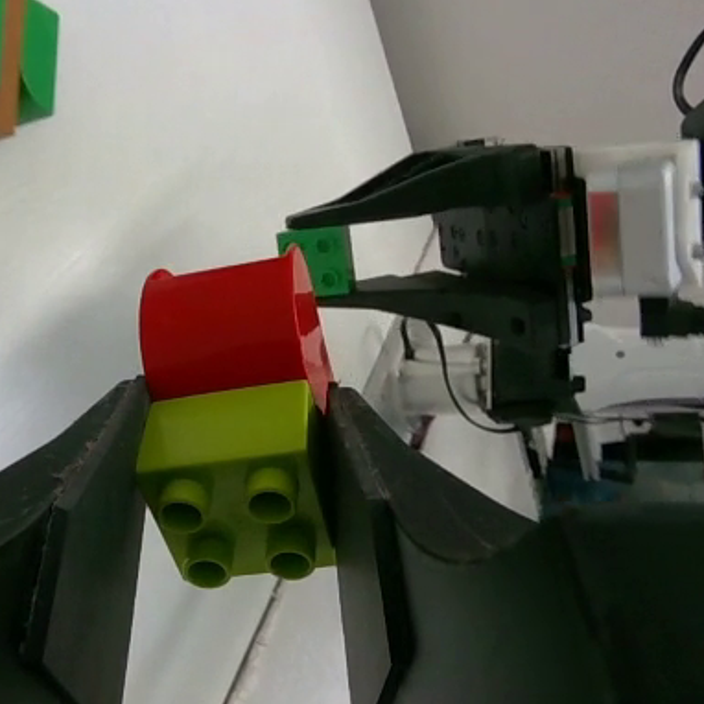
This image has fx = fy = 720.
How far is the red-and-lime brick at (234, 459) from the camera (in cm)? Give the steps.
Actual size ≈ 5.9 cm
Edges: (231, 265), (237, 575)
Apparent size = √((237 − 231)² + (575 − 265)²) = 310 px
Depth = focal length × actual size / apparent size = 720 × 5.9 / 310 = 13.7 cm
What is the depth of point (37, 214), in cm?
33.3
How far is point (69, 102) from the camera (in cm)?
35.6
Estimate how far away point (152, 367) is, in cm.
14.0
